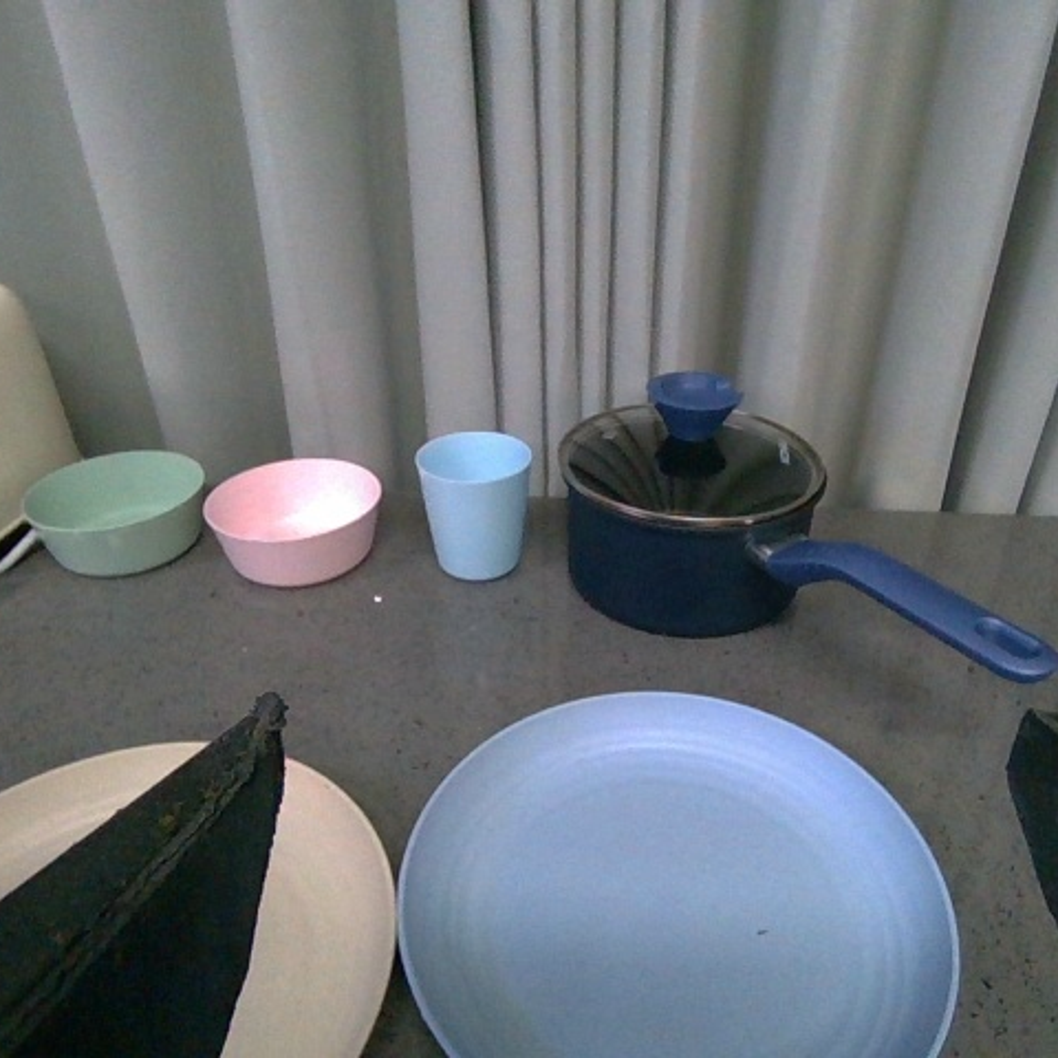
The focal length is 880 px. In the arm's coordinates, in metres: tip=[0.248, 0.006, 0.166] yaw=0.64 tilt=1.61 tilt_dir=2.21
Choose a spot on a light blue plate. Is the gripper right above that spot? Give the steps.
Light blue plate: pixel (651, 871)
Spot straight below the gripper: below the picture
Gap right in the picture ≈ 0.024 m
Gap up in the picture ≈ 0.196 m
Picture right, in the arm's axes = (cos(yaw), sin(yaw)) = (cos(0.64), sin(0.64)) = (0.802, 0.597)
Picture up, in the arm's axes = (-sin(yaw), cos(yaw)) = (-0.597, 0.802)
Move = gap right × picture right + gap up × picture up = 0.024 × (0.802, 0.597) + 0.196 × (-0.597, 0.802) = (-0.098, 0.172) m
Goal = tip + move = (0.248, 0.006) + (-0.098, 0.172) = (0.150, 0.178) m
Distance to move = √((-0.098)² + 0.172²) = 0.198 m
Lined up (within 0.02 m)? 0.198 ≥ 0.02, so no
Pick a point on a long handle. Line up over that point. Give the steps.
Long handle: pixel (799, 563)
Spot straight below the gripper: below the picture
Gap right in the picture ≈ 0.113 m
Gap up in the picture ≈ 0.334 m
Picture right, in the arm's axes = (cos(yaw), sin(yaw)) = (cos(0.64), sin(0.64)) = (0.802, 0.597)
Picture up, in the arm's axes = (-sin(yaw), cos(yaw)) = (-0.597, 0.802)
Move = gap right × picture right + gap up × picture up = 0.113 × (0.802, 0.597) + 0.334 × (-0.597, 0.802) = (-0.109, 0.335) m
Goal = tip + move = (0.248, 0.006) + (-0.109, 0.335) = (0.139, 0.341) m
Distance to move = √((-0.109)² + 0.335²) = 0.352 m
Already lined up (within 0.02 m)? 0.352 ≥ 0.02, so no
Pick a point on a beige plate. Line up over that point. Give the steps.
Beige plate: pixel (325, 942)
Spot straight below the gripper: below the picture
Gap right in the picture ≈ -0.108 m
Gap up in the picture ≈ 0.150 m
Picture right, in the arm's axes = (cos(yaw), sin(yaw)) = (cos(0.64), sin(0.64)) = (0.802, 0.597)
Picture up, in the arm's axes = (-sin(yaw), cos(yaw)) = (-0.597, 0.802)
Move = gap right × picture right + gap up × picture up = -0.108 × (0.802, 0.597) + 0.150 × (-0.597, 0.802) = (-0.176, 0.056) m
Goal = tip + move = (0.248, 0.006) + (-0.176, 0.056) = (0.072, 0.062) m
Distance to move = √((-0.176)² + 0.056²) = 0.185 m
Already lined up (within 0.02 m)? 0.185 ≥ 0.02, so no
